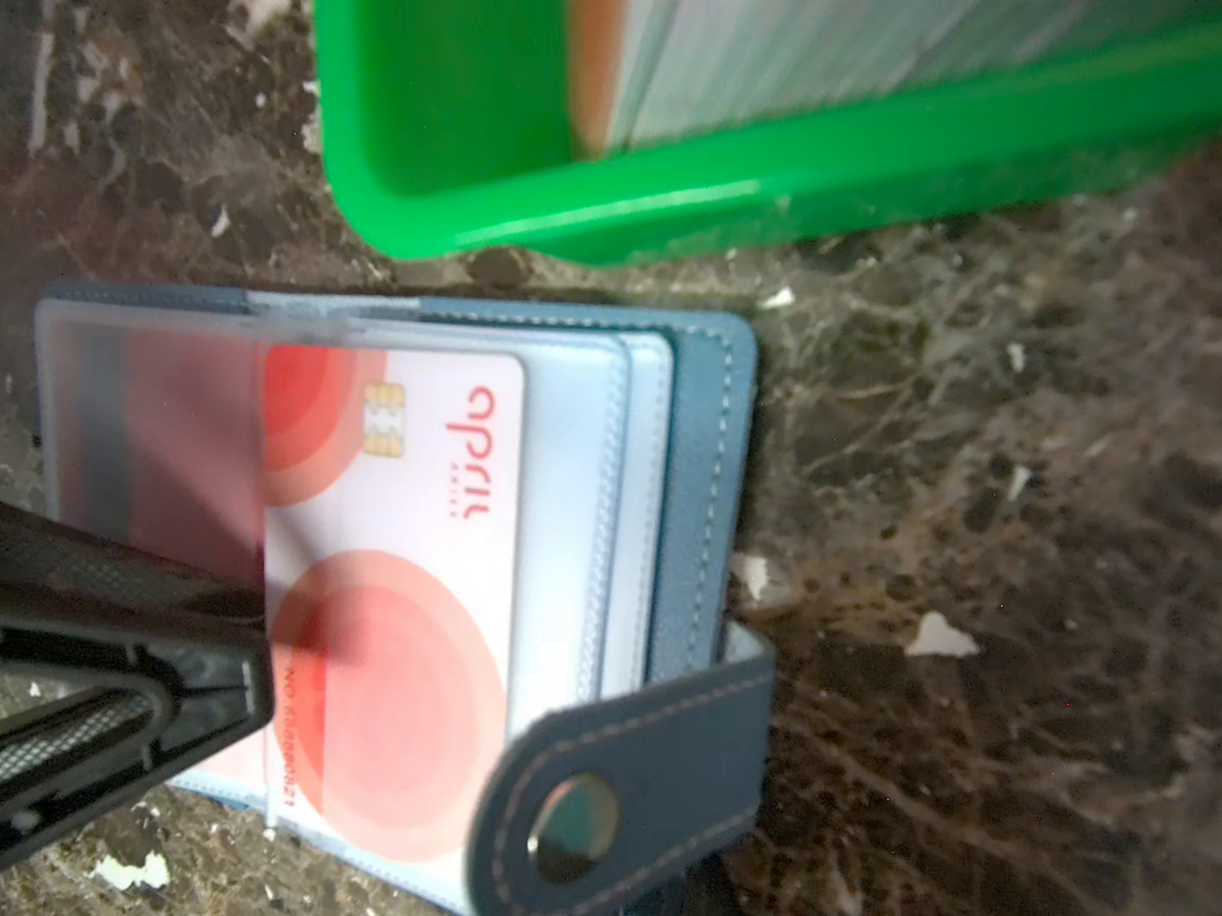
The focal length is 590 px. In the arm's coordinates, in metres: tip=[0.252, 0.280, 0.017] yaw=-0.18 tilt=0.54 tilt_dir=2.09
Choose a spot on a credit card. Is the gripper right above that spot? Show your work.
Credit card: at (393, 507)
Going straight down, the gripper lands at: (660, 854)
Offset right in the picture ~ -0.046 m
Offset up in the picture ~ 0.055 m
Picture right, in the arm's axes = (cos(yaw), sin(yaw)) = (cos(-0.18), sin(-0.18)) = (0.984, -0.179)
Picture up, in the arm's axes = (-sin(yaw), cos(yaw)) = (0.179, 0.984)
Move = offset right * picture right + offset up * picture up = -0.046 * (0.984, -0.179) + 0.055 * (0.179, 0.984) = (-0.035, 0.062) m
Target = tip + move = (0.252, 0.280) + (-0.035, 0.062) = (0.217, 0.342) m
Length of the move = sqrt((-0.035)**2 + 0.062**2) = 0.071 m
Lined up (within 0.02 m)? 0.071 >= 0.02, so no
